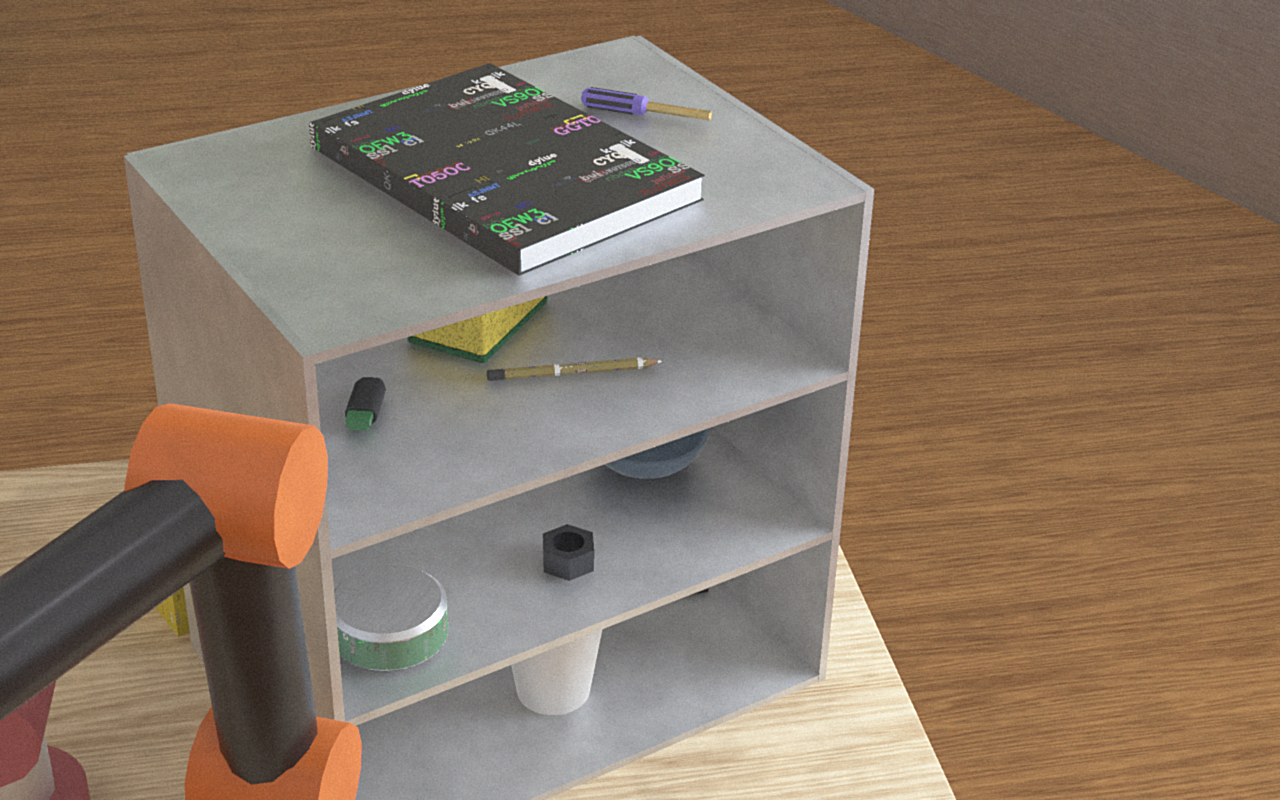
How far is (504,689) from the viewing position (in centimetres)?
159.5

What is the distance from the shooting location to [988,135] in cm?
415.2

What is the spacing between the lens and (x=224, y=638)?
46.46 inches

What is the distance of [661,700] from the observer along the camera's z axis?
1.588 metres

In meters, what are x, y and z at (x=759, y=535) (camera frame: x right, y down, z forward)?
(0.093, 0.106, 1.528)

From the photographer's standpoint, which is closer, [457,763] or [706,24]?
[457,763]

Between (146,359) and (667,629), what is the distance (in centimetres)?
192.1

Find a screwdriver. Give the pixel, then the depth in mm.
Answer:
(635,104), 1453 mm

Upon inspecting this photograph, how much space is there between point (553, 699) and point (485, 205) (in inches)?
17.77

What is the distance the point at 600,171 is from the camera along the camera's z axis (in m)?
1.342

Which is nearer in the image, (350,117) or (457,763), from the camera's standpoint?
(350,117)

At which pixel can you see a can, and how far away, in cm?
(390, 617), 138.3 cm

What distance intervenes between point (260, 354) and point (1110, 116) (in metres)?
3.178

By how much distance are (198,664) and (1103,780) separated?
4.530ft

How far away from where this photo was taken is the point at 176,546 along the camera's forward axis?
3.595ft

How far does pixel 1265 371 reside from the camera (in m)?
3.400

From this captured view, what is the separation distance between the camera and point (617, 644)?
5.394 ft

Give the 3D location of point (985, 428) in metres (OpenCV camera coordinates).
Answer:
(0.572, 0.047, 3.235)

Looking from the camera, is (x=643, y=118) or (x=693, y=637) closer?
(x=643, y=118)
